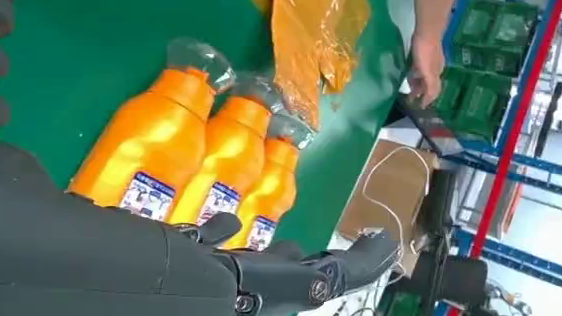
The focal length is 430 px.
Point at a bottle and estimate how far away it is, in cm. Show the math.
Position in the image: (142, 162)
Endpoints: (121, 106), (202, 160)
Span in pixels = sqrt((202 - 121)**2 + (160 - 106)**2) = 97 px
Actual span ~ 7.5 cm
Distance = focal length * actual span / span in pixels = 430 * 7.5 / 97 = 33.2 cm
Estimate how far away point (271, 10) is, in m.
0.479
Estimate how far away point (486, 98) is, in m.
2.572
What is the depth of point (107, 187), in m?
0.306
